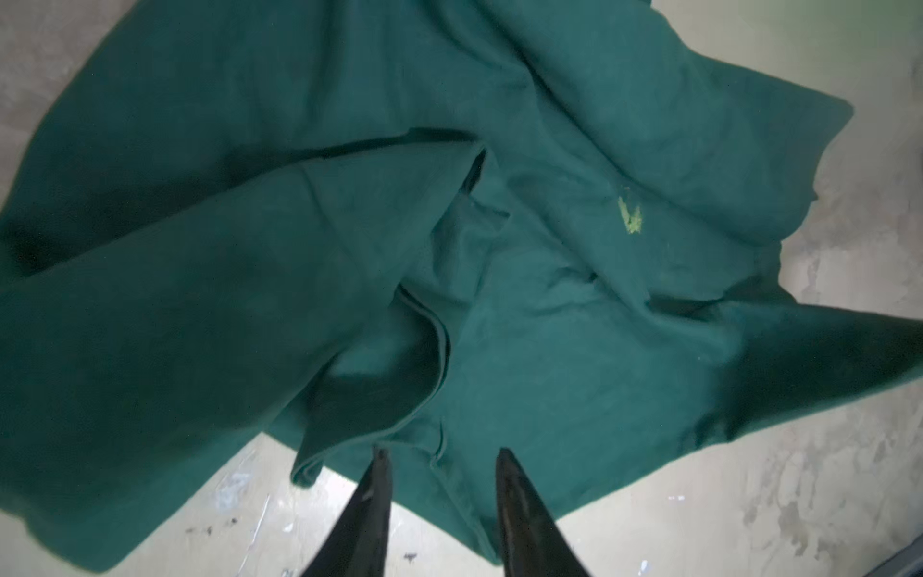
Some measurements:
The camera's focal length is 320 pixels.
Operator: How much further along its pointing direction must the tool tip go to reach the level of the shirt at pixel [349, 249]? (in centimeters) Just the number.
Robot: 6.5
Operator: Move the end effector until it points at the shirt at pixel [349, 249] — how far in each direction, sideways and vertical? (in centimeters)
Robot: left: 3.9, up: 3.8
